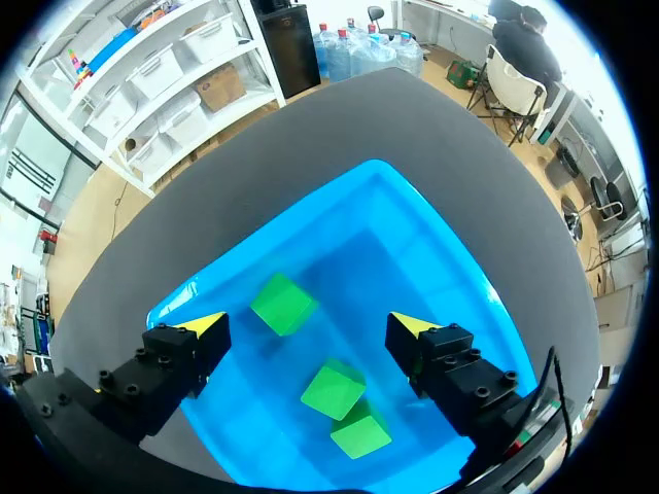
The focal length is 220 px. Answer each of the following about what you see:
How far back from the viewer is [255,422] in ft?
0.406

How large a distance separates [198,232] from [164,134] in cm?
120.3

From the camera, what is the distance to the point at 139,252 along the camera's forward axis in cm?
20.6

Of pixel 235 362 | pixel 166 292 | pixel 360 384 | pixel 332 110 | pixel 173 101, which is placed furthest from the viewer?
pixel 173 101

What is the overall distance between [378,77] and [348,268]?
0.281 m

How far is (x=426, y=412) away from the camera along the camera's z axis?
4.43 inches

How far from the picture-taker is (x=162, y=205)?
22.3 cm

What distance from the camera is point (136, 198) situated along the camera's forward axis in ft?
4.095

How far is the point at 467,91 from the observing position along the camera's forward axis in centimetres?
116.1

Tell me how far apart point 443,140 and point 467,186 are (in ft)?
0.202

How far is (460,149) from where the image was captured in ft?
0.602

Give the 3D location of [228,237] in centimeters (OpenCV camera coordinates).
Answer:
(-8.2, -0.3, 19.0)

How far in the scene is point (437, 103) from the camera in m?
0.212

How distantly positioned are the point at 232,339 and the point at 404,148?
236 millimetres

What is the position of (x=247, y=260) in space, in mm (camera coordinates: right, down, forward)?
(-35, 10, 106)

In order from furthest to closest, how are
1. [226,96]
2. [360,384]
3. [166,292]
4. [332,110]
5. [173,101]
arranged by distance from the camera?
[226,96] → [173,101] → [332,110] → [166,292] → [360,384]

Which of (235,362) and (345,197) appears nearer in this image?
(345,197)

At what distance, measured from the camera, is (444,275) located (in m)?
0.106

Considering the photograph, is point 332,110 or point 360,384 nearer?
point 360,384

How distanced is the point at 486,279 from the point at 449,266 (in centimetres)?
2.3

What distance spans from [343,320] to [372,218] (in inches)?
3.03

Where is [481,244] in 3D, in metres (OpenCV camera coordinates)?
(0.144, 0.003, 0.151)

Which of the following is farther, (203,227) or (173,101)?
(173,101)
